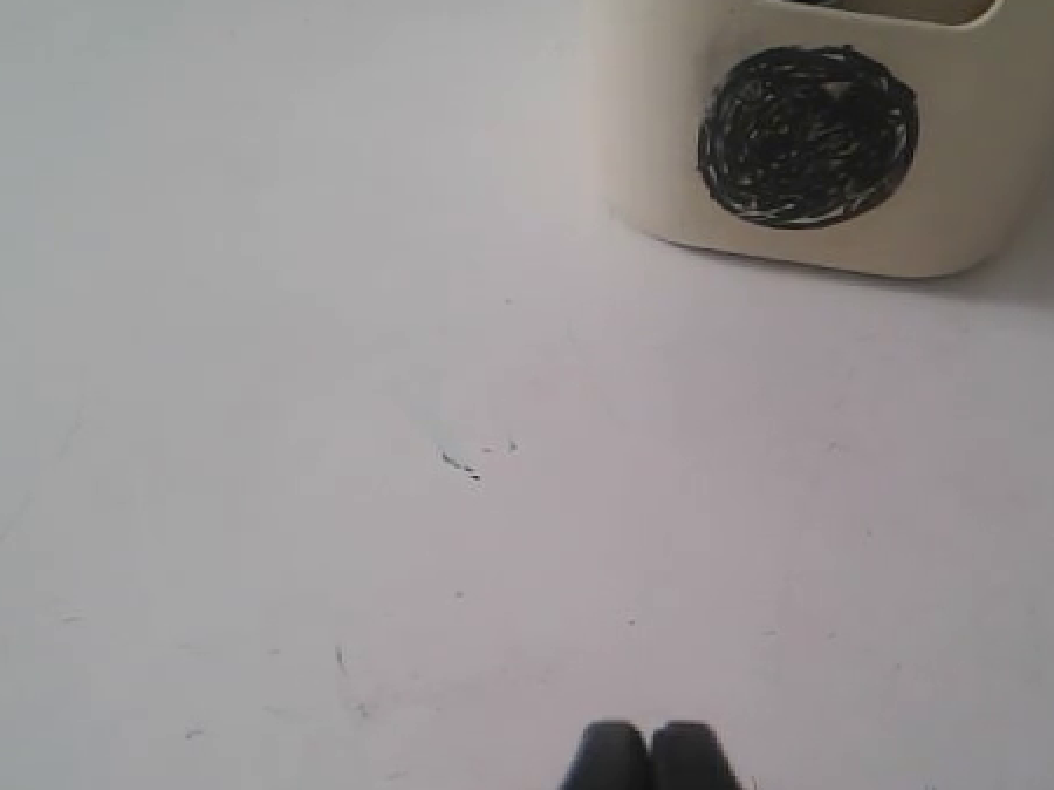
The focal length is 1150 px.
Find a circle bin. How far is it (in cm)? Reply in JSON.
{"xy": [823, 153], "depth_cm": 27.4}
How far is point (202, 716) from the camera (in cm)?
22.2
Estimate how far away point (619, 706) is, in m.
0.23
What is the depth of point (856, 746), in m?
0.23
